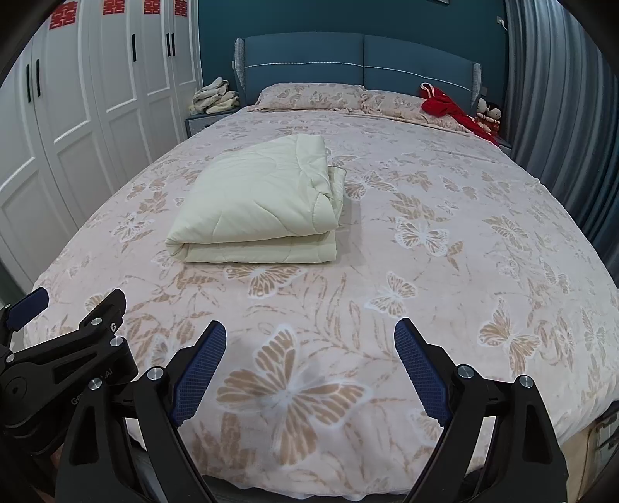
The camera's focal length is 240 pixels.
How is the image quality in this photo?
Fairly clear, with wide-angle distortion and dark corners.
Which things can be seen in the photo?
A bed, pillows, a folded quilt, a blue headboard, white wardrobes, curtains, a red cloth item and black gripper parts.
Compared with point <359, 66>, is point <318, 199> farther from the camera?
no
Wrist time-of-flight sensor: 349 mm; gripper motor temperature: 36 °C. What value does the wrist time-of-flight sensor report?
349 mm
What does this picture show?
A robot gripper is in front of a bed with a butterfly-patterned cover and a folded cream quilt on top, in a bedroom with white wardrobes and dark curtains.
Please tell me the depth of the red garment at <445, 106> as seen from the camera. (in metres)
1.115 metres
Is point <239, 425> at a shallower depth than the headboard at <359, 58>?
yes
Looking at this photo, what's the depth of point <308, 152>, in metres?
0.397 metres
